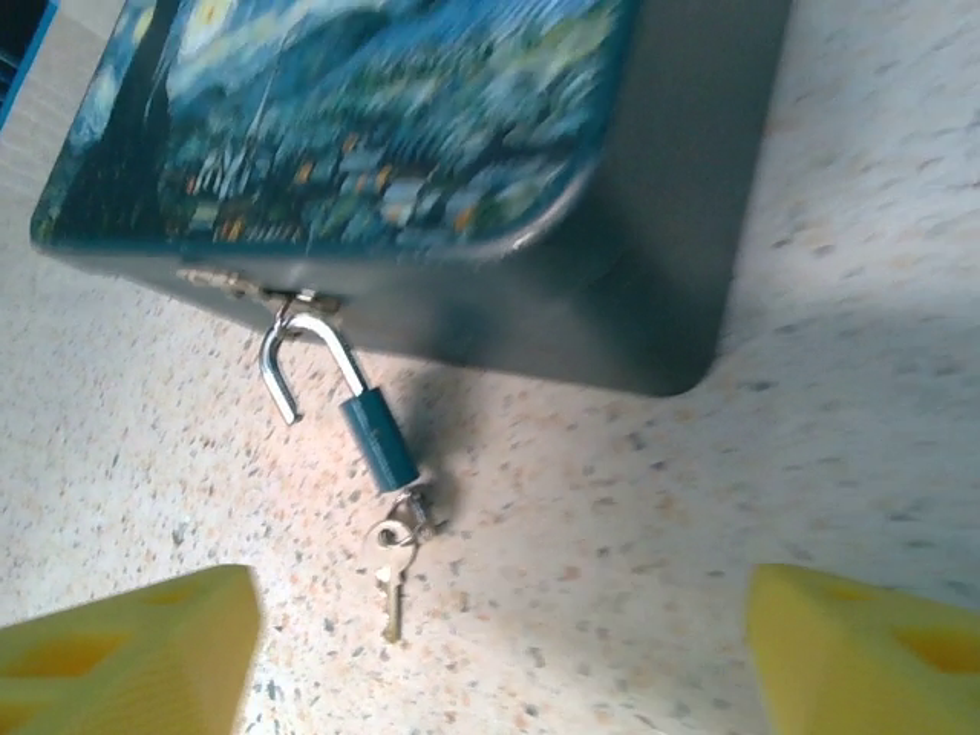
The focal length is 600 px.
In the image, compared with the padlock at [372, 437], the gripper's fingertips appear lower.
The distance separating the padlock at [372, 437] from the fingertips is 6 cm.
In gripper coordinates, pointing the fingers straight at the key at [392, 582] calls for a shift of 3 cm left and 4 cm down.
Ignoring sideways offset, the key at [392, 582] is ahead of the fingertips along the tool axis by 5 cm.
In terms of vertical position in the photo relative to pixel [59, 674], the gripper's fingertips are further up.
